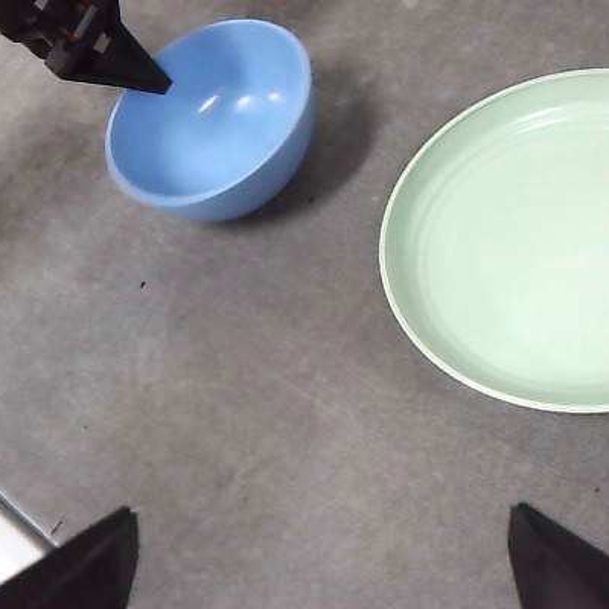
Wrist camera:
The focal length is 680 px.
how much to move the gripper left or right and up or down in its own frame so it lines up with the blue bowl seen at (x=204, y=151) The gripper should go 8.0 cm left and 3.7 cm up.
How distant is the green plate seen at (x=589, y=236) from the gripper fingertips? The gap is 29.4 cm.
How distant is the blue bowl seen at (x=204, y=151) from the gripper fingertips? The gap is 39.3 cm.
